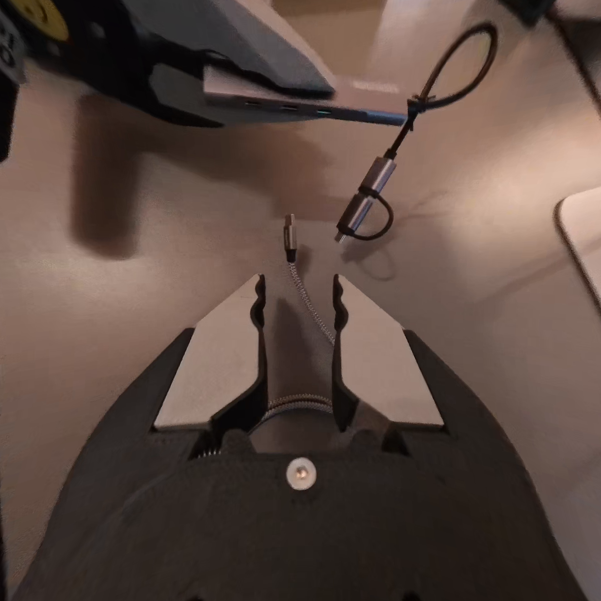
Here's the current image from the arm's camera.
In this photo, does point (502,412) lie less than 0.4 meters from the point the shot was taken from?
yes
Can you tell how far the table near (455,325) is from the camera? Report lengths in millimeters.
202 millimeters.
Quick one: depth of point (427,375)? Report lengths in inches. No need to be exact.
I'd say 3 inches.
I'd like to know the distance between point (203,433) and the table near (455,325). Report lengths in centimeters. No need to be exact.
Around 20 centimeters, point to point.
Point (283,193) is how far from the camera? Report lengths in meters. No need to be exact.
I'd say 0.20 meters.
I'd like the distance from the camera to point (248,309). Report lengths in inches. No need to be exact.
Approximately 4 inches.
